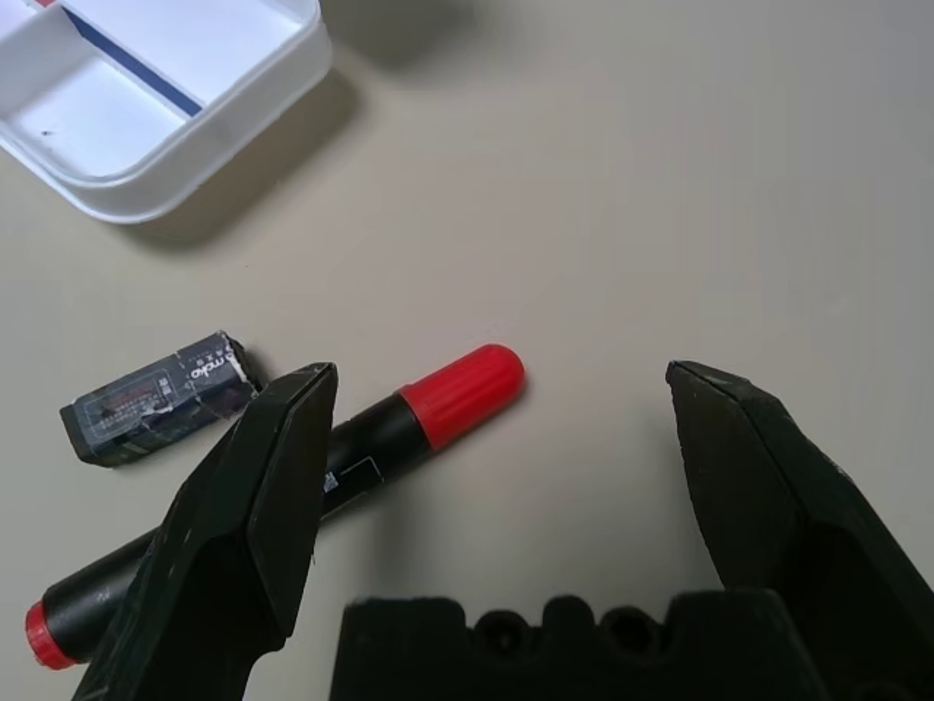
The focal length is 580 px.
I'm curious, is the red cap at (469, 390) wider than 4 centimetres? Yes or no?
no
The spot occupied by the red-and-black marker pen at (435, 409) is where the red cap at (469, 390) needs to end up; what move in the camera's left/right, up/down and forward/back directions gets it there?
0.9 centimetres to the left; 0.5 centimetres down; 0.4 centimetres back
